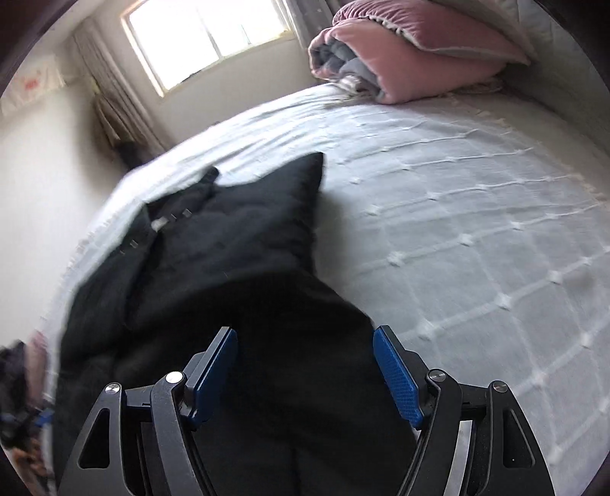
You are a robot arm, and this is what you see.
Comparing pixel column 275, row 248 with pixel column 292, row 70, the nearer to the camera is pixel column 275, row 248.
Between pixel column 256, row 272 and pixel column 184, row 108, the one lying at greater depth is pixel column 184, row 108.
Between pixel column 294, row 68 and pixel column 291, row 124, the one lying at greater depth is pixel column 294, row 68.
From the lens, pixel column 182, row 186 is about 20.7in away.
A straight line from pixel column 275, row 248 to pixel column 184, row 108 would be 93.1in long.
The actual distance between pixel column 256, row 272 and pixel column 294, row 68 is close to 87.0in.
